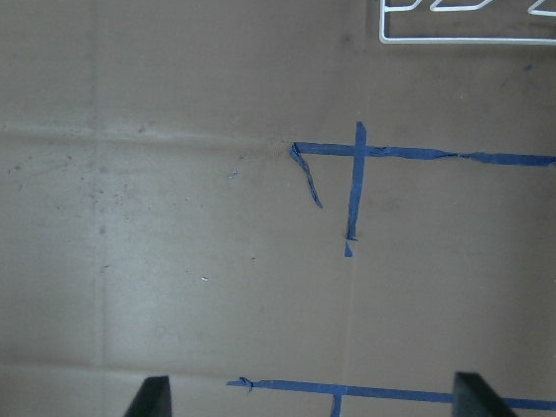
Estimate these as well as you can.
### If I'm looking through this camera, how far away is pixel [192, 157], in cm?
44

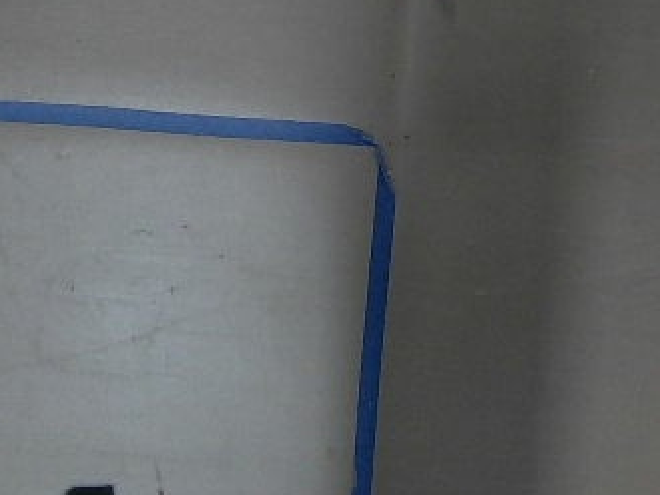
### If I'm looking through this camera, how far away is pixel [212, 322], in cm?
46

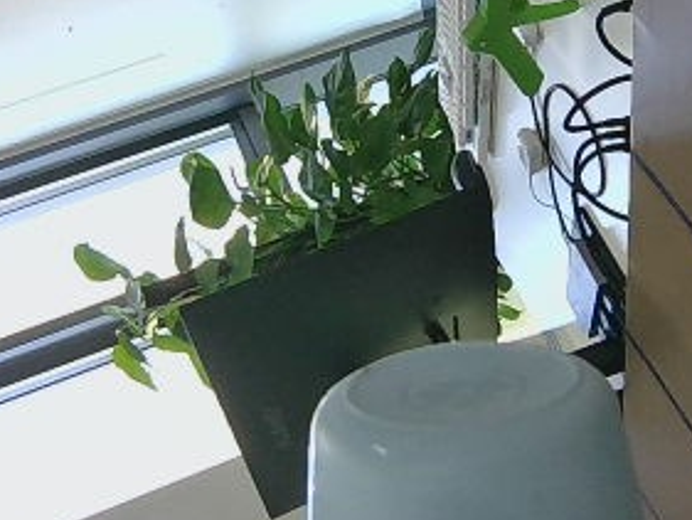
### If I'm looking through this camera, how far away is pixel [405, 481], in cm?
19

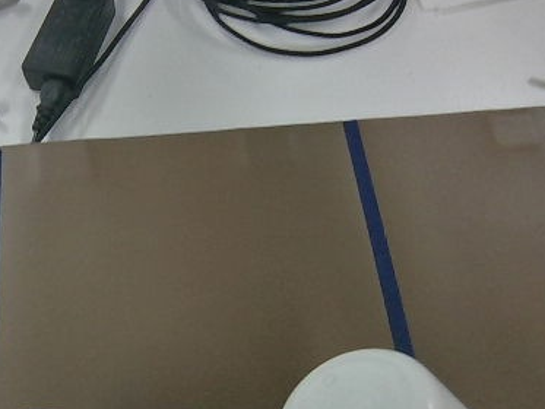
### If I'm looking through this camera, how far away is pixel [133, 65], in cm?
59

